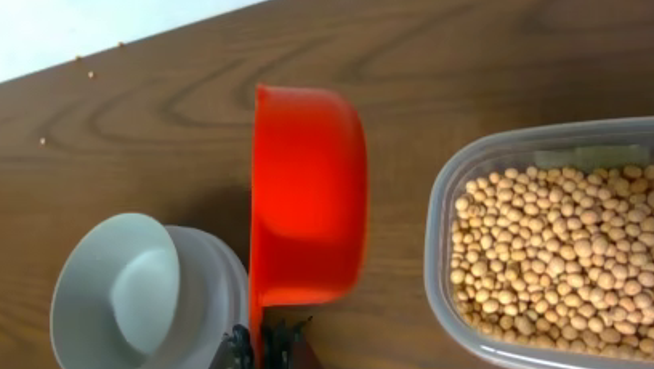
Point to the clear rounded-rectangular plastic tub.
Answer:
[609,355]

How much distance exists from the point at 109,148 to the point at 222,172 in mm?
161

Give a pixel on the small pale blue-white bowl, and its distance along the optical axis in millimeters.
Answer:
(119, 299), 388 millimeters

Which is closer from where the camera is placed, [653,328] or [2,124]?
[653,328]

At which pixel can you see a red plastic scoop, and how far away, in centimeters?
(306, 194), 9.3 centimeters

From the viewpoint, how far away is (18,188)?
0.571 m

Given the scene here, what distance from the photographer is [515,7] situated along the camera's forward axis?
399 mm

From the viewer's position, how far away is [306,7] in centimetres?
48.5

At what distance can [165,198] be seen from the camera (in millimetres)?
466

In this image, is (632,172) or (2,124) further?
(2,124)

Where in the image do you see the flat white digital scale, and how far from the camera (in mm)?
(213, 305), 352 mm

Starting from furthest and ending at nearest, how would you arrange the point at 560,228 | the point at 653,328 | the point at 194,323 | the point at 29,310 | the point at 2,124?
the point at 2,124
the point at 29,310
the point at 194,323
the point at 560,228
the point at 653,328

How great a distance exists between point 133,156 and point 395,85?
26.8cm

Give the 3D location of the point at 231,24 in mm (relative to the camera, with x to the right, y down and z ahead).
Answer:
(-97, -161, 518)

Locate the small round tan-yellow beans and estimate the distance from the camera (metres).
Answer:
(590, 267), 0.262 metres

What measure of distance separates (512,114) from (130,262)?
296 mm

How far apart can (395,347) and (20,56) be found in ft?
1.906

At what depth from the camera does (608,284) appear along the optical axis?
10.04 inches

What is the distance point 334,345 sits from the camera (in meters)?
0.351

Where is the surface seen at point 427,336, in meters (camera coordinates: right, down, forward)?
(0.060, 0.094, 0.332)

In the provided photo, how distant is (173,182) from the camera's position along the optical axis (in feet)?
1.537

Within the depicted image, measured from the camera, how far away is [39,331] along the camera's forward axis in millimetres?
467
